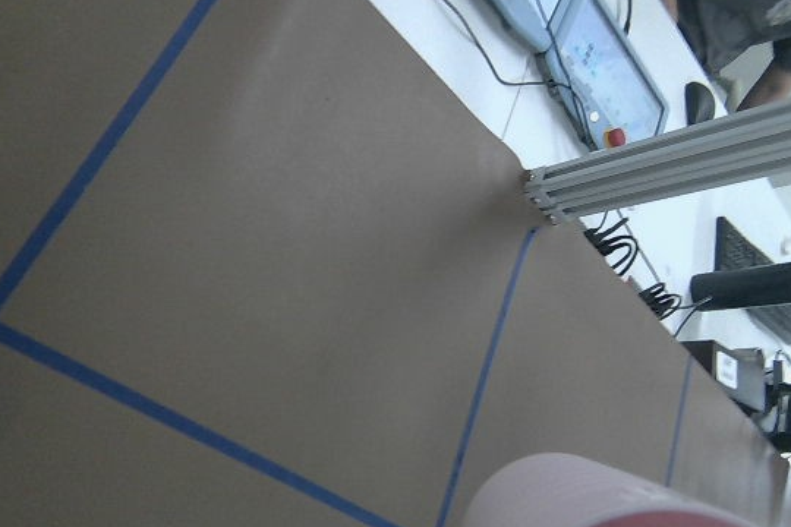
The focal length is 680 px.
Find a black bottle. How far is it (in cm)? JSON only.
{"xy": [771, 284], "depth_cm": 115.1}
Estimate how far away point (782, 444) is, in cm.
133.6
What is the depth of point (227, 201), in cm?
49.5
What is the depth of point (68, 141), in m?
0.423
